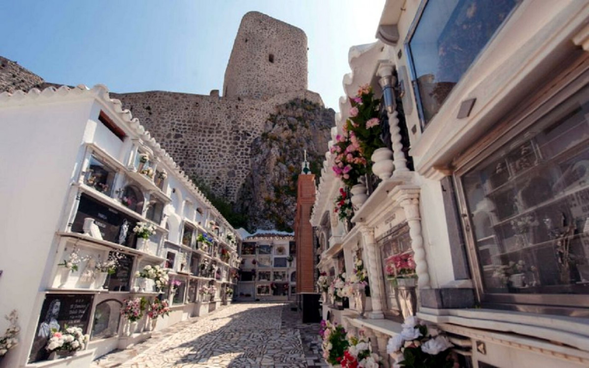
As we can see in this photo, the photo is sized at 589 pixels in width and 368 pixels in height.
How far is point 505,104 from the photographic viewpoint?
2025 mm

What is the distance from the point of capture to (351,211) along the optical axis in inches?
295

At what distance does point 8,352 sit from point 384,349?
738 centimetres

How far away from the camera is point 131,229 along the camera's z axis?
9328 millimetres

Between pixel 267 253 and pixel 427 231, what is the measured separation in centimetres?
2615

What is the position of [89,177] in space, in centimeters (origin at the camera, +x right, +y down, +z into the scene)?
(-542, -17, 745)

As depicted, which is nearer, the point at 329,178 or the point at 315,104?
the point at 329,178

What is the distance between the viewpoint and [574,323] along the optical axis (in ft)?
4.76

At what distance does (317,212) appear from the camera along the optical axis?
45.0ft

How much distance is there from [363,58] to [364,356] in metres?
5.08

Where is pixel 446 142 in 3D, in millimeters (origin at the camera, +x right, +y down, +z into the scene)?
(1429, -388, 2654)

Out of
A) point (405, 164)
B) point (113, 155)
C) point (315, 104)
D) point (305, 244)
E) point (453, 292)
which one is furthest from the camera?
point (315, 104)

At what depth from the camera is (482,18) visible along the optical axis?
8.16 feet

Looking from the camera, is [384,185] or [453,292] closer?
[453,292]

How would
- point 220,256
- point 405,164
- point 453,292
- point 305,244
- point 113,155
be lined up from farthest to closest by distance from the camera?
point 220,256, point 305,244, point 113,155, point 405,164, point 453,292

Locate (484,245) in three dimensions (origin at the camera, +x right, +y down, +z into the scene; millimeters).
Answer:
(1765, 572, 2625)

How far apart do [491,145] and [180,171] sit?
41.3ft

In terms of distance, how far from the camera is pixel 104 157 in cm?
795

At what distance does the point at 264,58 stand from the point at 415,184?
1496 inches

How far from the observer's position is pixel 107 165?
26.9ft

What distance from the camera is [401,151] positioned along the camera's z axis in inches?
162

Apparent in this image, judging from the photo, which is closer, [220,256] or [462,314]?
[462,314]

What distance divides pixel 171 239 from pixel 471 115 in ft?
42.5
